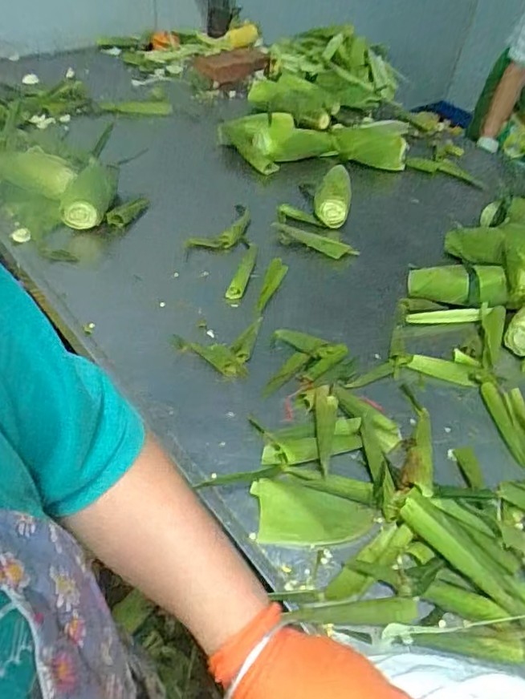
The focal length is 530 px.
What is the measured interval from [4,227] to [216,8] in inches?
52.17

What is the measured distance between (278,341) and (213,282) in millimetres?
170

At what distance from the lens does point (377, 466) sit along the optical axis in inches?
31.06

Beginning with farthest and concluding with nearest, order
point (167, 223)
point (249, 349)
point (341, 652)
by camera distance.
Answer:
1. point (167, 223)
2. point (249, 349)
3. point (341, 652)

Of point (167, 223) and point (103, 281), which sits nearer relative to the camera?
point (103, 281)

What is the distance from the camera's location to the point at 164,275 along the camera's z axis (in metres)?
0.93

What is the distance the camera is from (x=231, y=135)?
4.031 feet

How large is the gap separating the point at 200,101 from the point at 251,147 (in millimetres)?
486

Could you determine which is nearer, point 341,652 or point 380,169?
point 341,652

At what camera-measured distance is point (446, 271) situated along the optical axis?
0.89 metres

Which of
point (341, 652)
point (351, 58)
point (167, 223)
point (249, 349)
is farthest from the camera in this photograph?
point (351, 58)

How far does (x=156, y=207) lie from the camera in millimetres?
1416

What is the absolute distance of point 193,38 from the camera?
5.979 feet

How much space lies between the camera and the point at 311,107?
1309mm

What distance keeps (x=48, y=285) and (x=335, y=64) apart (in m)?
1.14

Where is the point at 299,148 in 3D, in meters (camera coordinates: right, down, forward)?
(0.089, -0.481, 1.270)

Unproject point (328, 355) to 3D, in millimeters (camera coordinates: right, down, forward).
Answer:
(98, 9, 787)

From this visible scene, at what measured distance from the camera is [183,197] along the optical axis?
1373mm

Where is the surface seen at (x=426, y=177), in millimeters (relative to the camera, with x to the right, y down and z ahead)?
(393, -412, 1272)

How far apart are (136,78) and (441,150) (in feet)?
3.02

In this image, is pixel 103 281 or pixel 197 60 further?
pixel 197 60

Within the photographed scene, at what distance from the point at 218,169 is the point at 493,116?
835mm

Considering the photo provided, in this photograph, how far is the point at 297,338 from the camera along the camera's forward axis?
0.81 meters
